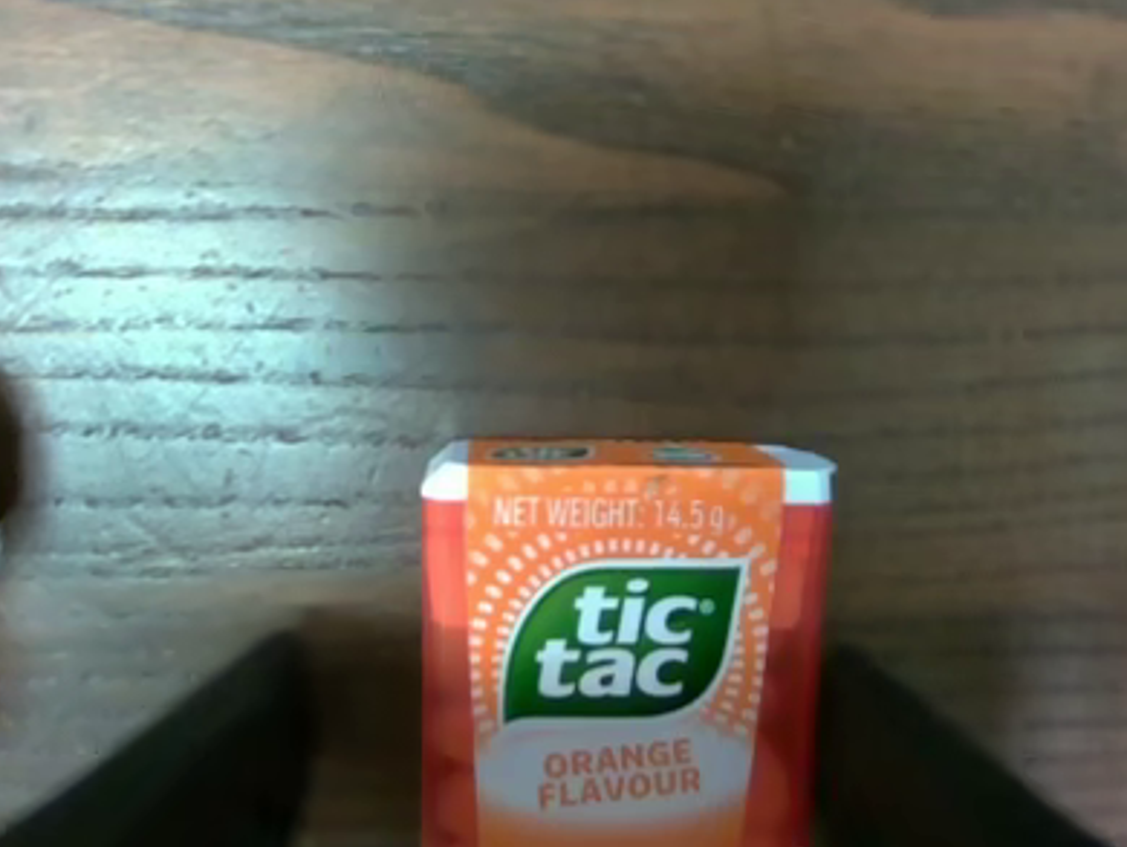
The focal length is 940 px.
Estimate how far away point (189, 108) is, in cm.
9.5
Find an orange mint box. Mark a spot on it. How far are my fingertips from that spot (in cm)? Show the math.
Where the fingertips would meet: at (543, 699), depth: about 9.6 cm
Orange mint box: at (628, 553), depth: about 8.4 cm
Ahead = object depth - fingertip depth = 8.4 - 9.6 = -1.2 cm
Right of the fingertips: about 0.8 cm
Down from the fingertips: about -1.8 cm
Straight-line distance = sqrt(ahead^2 + right^2 + down^2) = sqrt((-1.2)^2 + 0.8^2 + (-1.8)^2) = 2.3 cm
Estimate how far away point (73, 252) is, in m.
0.095
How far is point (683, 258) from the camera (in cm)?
10.2
